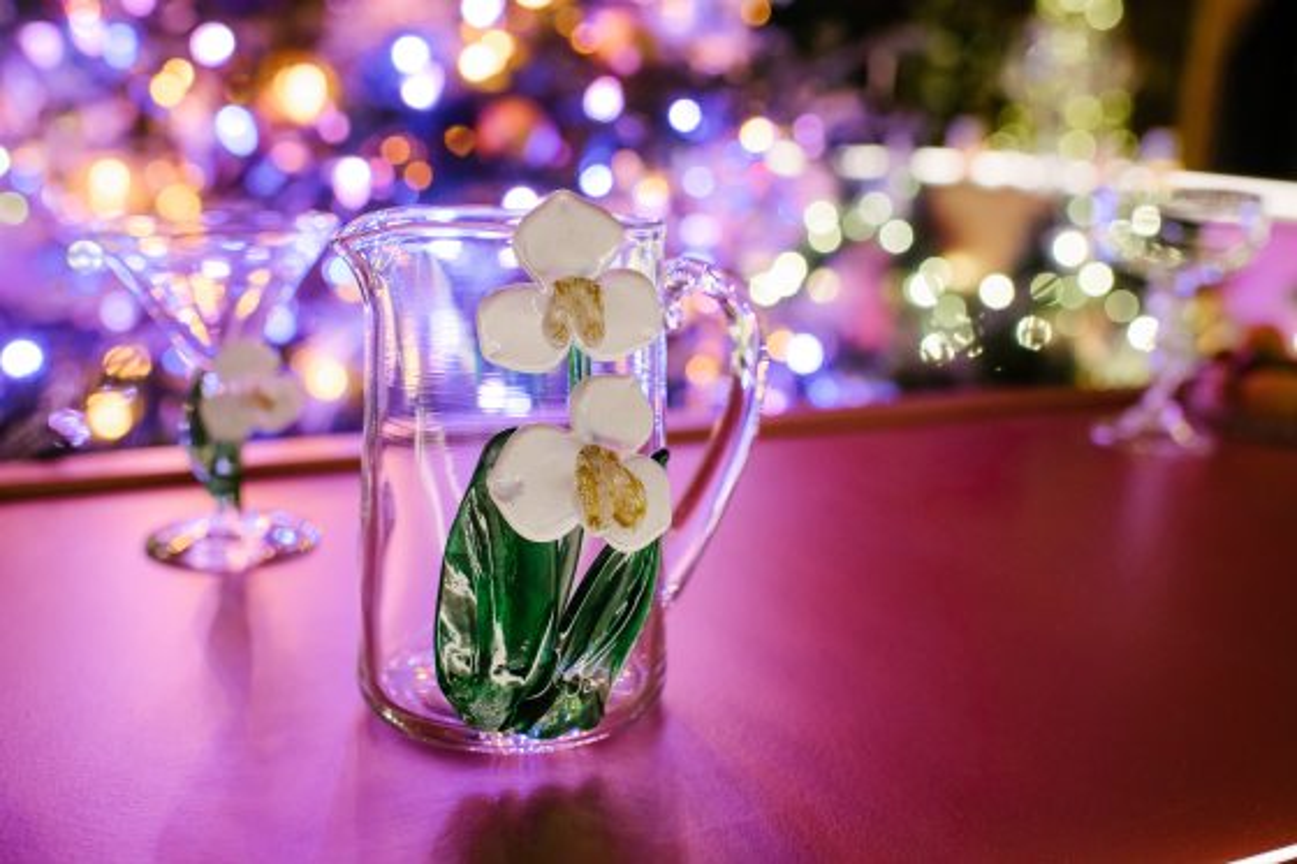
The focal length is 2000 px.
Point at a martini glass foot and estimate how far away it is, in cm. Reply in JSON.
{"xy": [232, 540], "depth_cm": 103.5}
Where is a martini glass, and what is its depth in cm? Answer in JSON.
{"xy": [198, 323], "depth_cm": 101.7}
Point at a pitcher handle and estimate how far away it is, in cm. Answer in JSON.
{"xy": [726, 425], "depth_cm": 86.5}
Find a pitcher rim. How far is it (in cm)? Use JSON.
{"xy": [466, 221], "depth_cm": 77.3}
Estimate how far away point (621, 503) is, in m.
0.741
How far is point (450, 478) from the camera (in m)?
0.785
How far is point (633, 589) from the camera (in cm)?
77.3
